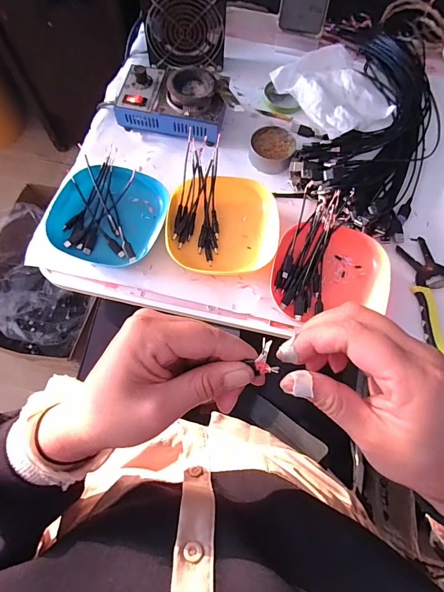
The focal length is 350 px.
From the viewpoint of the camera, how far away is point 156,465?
1.115 ft

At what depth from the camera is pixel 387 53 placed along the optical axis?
0.568 m

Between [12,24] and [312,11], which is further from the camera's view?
[12,24]

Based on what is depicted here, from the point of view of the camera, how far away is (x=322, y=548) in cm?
23.2

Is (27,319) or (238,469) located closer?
(238,469)

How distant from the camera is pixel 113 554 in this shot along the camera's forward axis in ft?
0.711

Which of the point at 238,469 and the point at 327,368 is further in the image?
the point at 238,469

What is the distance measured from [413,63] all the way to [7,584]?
2.498 ft

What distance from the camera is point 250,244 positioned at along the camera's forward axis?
0.463 metres

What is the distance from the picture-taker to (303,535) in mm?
242

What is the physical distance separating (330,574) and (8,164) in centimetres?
137.9

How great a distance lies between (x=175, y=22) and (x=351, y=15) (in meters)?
0.323

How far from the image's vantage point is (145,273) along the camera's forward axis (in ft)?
1.458

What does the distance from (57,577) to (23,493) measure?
59 mm

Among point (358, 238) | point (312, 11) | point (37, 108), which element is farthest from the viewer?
point (37, 108)

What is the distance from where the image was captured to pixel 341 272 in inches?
17.80

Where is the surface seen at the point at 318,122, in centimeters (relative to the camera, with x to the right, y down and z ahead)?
(14.2, -25.4, 51.6)

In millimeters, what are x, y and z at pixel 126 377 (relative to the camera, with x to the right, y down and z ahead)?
(-52, 45, 194)

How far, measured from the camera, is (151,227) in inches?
18.42

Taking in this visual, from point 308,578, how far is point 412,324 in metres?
0.312

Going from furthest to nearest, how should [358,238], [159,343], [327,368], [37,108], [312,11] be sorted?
[37,108]
[312,11]
[358,238]
[327,368]
[159,343]

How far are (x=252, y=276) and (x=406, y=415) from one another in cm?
28.6

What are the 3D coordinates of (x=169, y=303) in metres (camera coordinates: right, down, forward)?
(-0.064, 0.010, 0.429)
